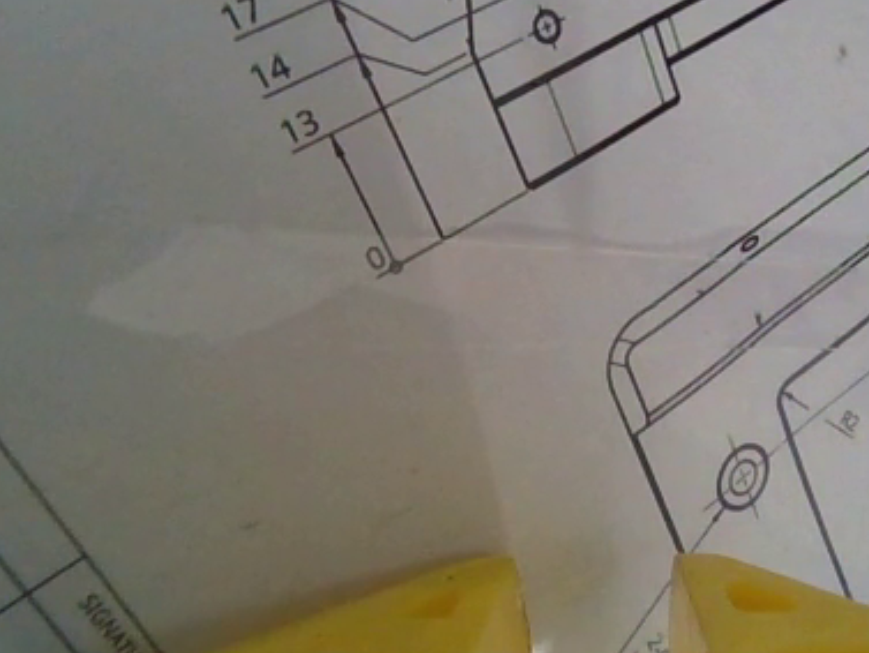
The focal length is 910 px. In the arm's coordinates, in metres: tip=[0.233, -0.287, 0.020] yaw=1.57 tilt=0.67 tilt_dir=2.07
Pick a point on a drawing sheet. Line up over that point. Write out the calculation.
Drawing sheet: at (579, 141)
Where the gripper would land: (561, 580)
Error right in the picture ≈ 0.002 m
Error up in the picture ≈ 0.047 m
Picture right, in the arm's axes = (cos(yaw), sin(yaw)) = (cos(1.57), sin(1.57)) = (0.001, 1.000)
Picture up, in the arm's axes = (-sin(yaw), cos(yaw)) = (-1.000, 0.001)
Move = error right × picture right + error up × picture up = 0.002 × (0.001, 1.000) + 0.047 × (-1.000, 0.001) = (-0.047, 0.002) m
Goal = tip + move = (0.233, -0.287) + (-0.047, 0.002) = (0.186, -0.285) m
Distance to move = √((-0.047)² + 0.002²) = 0.047 m
Lined up before the move (within 0.02 m)? 0.047 ≥ 0.02, so no
